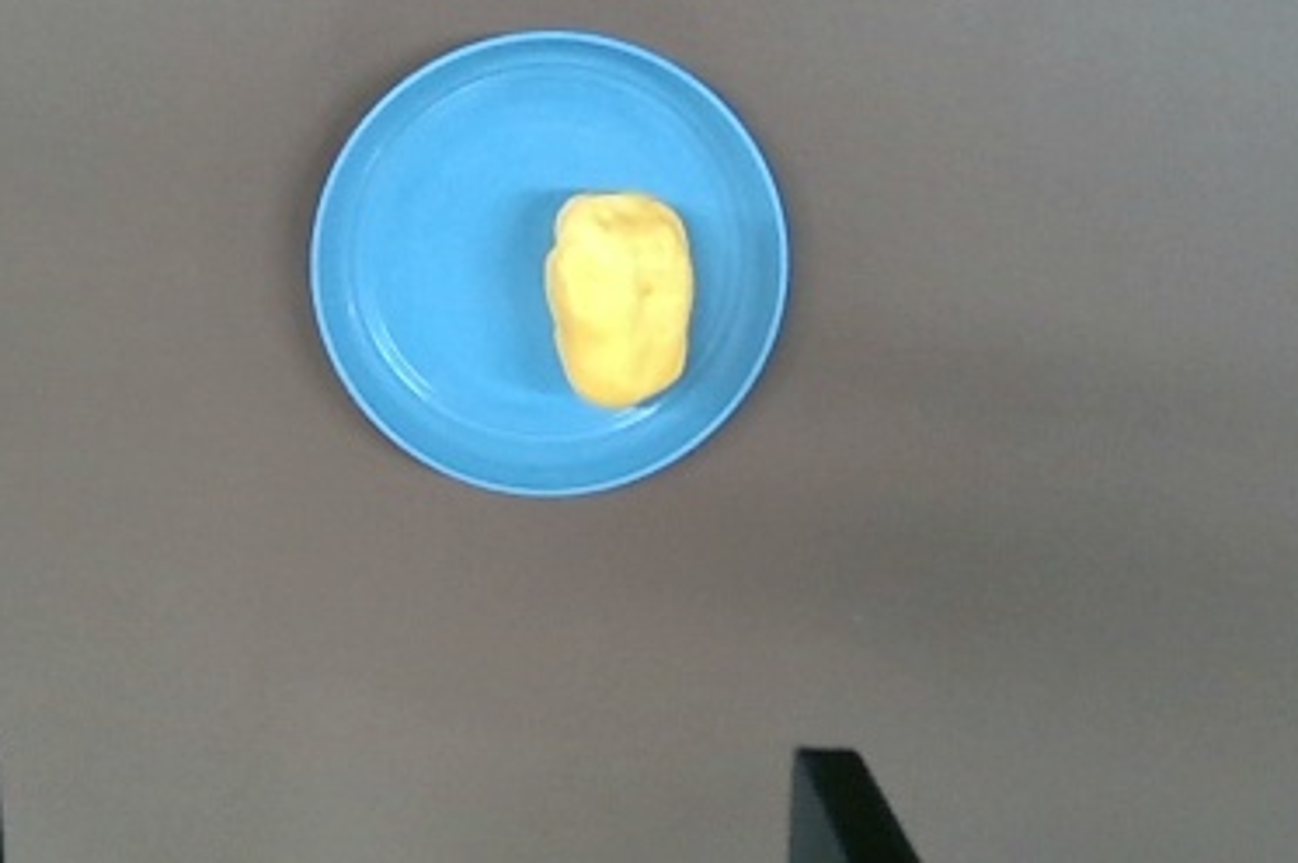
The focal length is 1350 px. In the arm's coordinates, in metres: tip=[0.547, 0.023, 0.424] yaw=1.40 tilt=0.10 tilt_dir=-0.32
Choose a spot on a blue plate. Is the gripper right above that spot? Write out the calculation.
Blue plate: at (454, 179)
Spot straight below the gripper: (473, 221)
Offset right in the image ≈ -0.008 m
Offset up in the image ≈ 0.019 m
Image right, in the arm's axes = (cos(yaw), sin(yaw)) = (cos(1.40), sin(1.40)) = (0.170, 0.985)
Image up, in the arm's axes = (-sin(yaw), cos(yaw)) = (-0.985, 0.170)
Move = offset right × image right + offset up × image up = -0.008 × (0.170, 0.985) + 0.019 × (-0.985, 0.170) = (-0.020, -0.005) m
Goal = tip + move = (0.547, 0.023) + (-0.020, -0.005) = (0.527, 0.018) m
Distance to move = √((-0.020)² + (-0.005)²) = 0.021 m
Lined up (within 0.02 m)? 0.021 ≥ 0.02, so no
